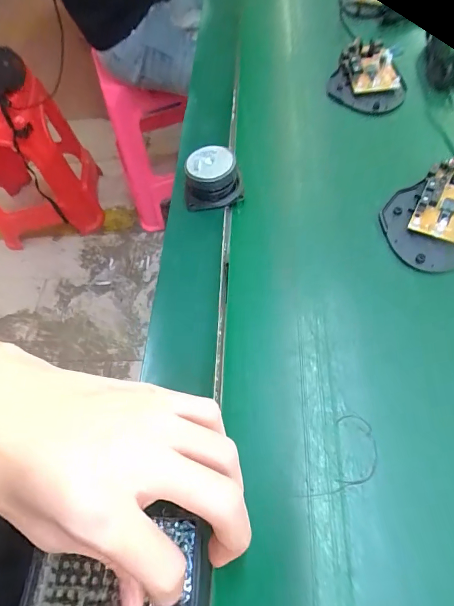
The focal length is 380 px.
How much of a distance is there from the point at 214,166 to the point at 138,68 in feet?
2.31

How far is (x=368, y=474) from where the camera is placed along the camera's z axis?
0.22 metres

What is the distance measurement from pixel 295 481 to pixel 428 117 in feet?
1.16

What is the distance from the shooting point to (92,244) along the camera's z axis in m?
1.31

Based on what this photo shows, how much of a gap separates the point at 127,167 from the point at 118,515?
128.0cm

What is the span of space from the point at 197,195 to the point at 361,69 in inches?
8.65

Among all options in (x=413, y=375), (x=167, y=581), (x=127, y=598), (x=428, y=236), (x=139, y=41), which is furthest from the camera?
(x=139, y=41)

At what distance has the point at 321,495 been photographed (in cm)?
21.4

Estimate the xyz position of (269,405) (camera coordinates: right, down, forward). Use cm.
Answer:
(2.7, 6.5, 24.4)

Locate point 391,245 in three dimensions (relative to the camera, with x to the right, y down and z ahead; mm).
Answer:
(125, -43, 291)

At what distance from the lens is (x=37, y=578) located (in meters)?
0.20

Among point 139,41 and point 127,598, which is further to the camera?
point 139,41

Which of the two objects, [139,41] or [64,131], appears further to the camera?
[64,131]

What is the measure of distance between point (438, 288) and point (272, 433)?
0.16m

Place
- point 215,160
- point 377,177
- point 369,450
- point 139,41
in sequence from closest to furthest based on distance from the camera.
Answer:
point 369,450
point 215,160
point 377,177
point 139,41

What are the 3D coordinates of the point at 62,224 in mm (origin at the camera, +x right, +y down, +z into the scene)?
(-560, -266, 1308)

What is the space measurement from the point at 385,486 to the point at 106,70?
1066mm

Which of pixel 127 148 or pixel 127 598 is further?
pixel 127 148

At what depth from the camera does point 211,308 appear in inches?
12.18

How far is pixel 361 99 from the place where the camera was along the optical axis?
377mm

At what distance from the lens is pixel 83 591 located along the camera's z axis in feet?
0.65

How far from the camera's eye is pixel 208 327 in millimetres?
312

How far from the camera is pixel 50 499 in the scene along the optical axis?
5.87 inches
